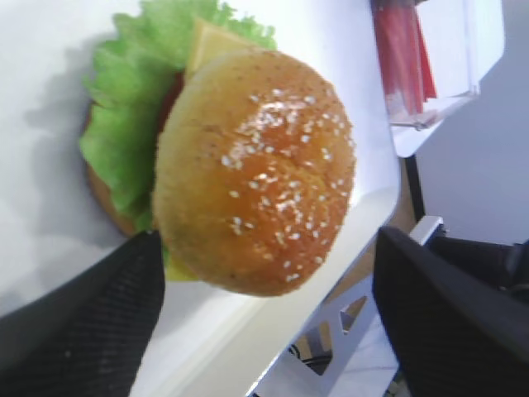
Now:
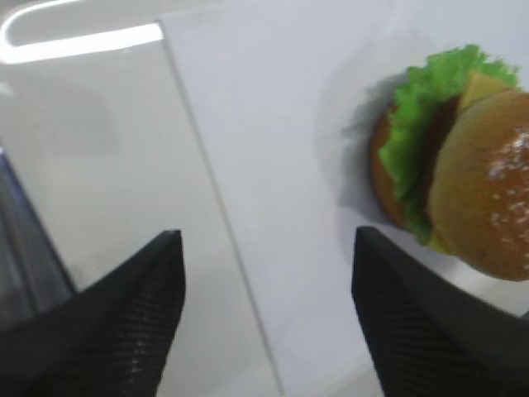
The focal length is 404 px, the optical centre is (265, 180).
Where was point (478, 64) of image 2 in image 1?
[222, 20]
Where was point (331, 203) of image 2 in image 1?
[26, 233]
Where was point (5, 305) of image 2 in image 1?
out of view
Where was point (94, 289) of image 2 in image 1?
on the gripper
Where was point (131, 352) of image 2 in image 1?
on the gripper
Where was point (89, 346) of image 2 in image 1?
on the gripper
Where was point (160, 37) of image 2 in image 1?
out of view
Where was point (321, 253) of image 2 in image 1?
hidden
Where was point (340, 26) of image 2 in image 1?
out of view
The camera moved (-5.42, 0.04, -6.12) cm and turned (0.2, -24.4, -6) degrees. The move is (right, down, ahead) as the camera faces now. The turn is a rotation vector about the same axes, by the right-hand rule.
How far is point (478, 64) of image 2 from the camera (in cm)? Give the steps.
Match in image 1: (222, 20)
Lens distortion: small
With the camera's turn undone = (222, 20) rotated by (-0.2, 24.4, 6) degrees = (417, 18)
Disparity in x = 417 - 478 = -61 px
Pixels from centre = 417 - 265 = 152 px
Depth = (focal length × move right - pixels from centre × move ahead) / disparity = (404 × (-5.42) - 152 × (-6.12)) / (-61) = (-2189.68 - (-930.24)) / (-61) = -1259.44 / (-61) = 20.6 cm
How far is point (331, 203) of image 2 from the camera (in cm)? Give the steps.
Match in image 1: (26, 233)
Lens distortion: small
With the camera's turn undone = (26, 233) rotated by (-0.2, 24.4, 6) degrees = (217, 214)
Disparity in x = 217 - 331 = -114 px
Pixels from centre = 217 - 265 = -48 px
Depth = (focal length × move right - pixels from centre × move ahead) / disparity = (404 × (-5.42) - (-48) × (-6.12)) / (-114) = (-2189.68 - 293.76) / (-114) = -2483.44 / (-114) = 21.8 cm
